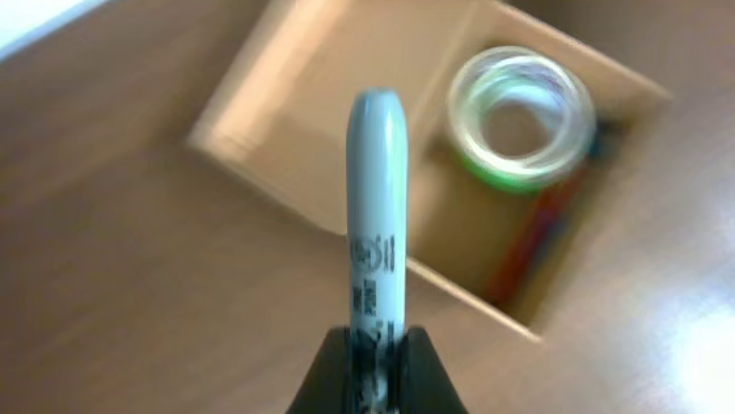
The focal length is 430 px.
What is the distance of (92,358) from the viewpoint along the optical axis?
1.281ft

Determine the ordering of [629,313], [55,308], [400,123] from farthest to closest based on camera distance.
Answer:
[55,308] → [629,313] → [400,123]

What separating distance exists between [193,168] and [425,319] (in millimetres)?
253

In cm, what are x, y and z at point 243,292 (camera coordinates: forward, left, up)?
(38.6, 11.1, -7.7)

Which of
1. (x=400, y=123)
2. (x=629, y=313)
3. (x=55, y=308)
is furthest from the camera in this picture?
(x=55, y=308)

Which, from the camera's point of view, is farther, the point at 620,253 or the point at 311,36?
the point at 311,36

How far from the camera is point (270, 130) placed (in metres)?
0.398

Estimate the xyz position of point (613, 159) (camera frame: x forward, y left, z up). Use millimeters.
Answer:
(362, -215, 42)

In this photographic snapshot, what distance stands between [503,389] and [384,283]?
33.5cm

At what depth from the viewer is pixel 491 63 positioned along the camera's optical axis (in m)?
0.330

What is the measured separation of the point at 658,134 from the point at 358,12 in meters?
0.300

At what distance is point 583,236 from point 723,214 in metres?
0.127

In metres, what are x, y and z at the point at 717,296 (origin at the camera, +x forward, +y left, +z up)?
(0.357, -0.304, -0.078)

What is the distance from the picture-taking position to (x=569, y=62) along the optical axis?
0.318 metres

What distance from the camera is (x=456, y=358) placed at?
14.49 inches

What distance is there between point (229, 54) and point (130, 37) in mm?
102

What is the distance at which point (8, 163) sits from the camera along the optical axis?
16.27 inches

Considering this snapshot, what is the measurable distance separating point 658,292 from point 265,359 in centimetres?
34.9

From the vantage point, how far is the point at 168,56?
0.412 metres

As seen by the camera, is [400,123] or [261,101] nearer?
[400,123]

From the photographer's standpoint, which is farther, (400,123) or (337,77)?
(337,77)

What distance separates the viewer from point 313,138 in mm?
395

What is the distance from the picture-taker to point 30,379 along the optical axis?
393 mm
